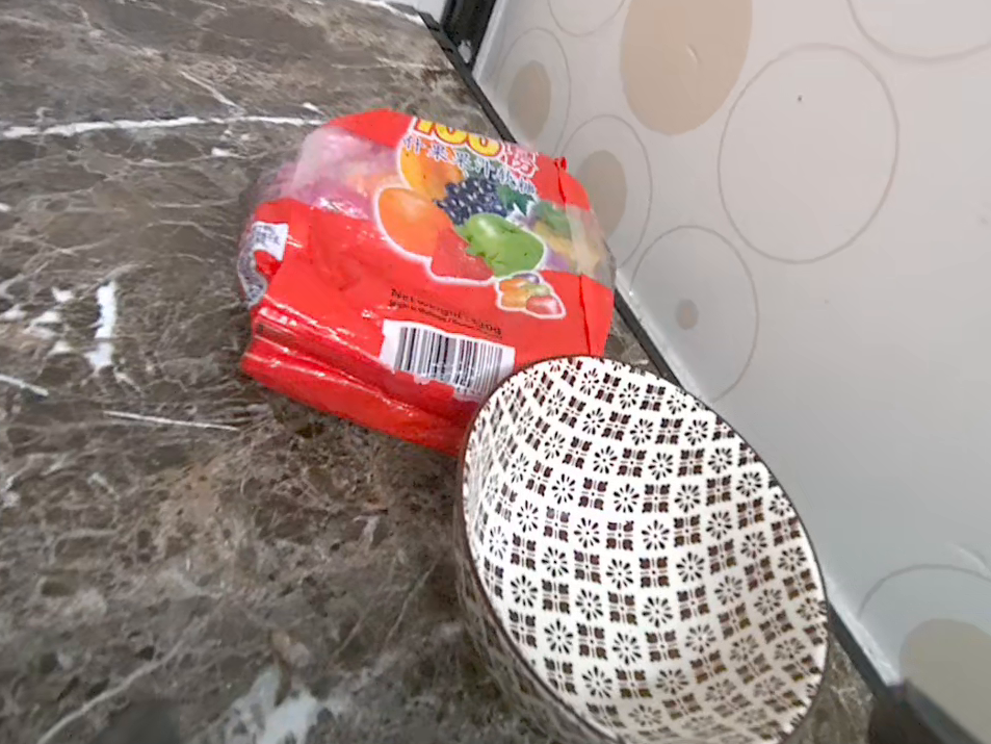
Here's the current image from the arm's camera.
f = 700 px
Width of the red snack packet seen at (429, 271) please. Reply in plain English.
I'd estimate 5.3 inches.
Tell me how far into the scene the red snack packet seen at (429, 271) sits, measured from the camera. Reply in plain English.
10.2 inches.
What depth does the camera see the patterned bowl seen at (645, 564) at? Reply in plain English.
The depth is 9.7 inches.
